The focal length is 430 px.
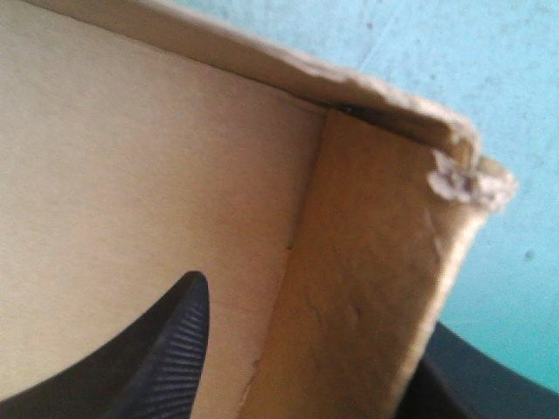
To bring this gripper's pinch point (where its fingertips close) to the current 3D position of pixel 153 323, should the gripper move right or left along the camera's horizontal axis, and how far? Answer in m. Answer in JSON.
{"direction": "left", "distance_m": 0.027}

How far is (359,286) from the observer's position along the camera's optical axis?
3.88 inches

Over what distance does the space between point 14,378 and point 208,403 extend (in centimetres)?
8.3

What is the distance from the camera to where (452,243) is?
0.239 ft

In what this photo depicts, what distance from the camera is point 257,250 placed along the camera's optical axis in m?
0.177

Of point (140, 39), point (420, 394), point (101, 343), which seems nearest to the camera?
point (420, 394)

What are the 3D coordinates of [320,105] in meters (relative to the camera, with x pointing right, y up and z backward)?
(0.015, 0.031, -0.158)

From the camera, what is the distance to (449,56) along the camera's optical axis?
16.6cm

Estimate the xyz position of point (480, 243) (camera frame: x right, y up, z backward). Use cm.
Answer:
(8.6, -2.3, -18.4)

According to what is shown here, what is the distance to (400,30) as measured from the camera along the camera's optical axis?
0.163 meters

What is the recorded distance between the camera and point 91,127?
0.539 feet

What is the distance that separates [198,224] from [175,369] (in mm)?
89

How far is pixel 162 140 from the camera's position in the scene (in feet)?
0.547

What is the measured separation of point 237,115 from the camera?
16.5cm

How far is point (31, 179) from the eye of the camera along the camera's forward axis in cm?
16.7

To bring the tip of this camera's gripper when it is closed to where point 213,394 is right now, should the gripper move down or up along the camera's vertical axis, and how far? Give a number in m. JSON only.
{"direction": "down", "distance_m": 0.058}

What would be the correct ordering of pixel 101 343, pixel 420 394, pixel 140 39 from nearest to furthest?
pixel 420 394, pixel 140 39, pixel 101 343

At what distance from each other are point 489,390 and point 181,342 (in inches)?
2.36

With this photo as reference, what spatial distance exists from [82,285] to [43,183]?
4.4 cm

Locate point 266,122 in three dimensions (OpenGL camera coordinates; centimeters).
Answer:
(-0.5, 2.6, -16.6)

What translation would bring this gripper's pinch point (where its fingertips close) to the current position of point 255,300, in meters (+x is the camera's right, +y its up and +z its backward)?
(-0.011, -0.015, -0.060)

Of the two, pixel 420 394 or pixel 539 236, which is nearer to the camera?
pixel 420 394

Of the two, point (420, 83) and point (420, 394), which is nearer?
point (420, 394)

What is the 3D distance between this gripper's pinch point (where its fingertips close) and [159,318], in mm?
41

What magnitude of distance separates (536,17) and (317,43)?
0.084 metres

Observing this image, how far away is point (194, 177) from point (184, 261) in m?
0.036
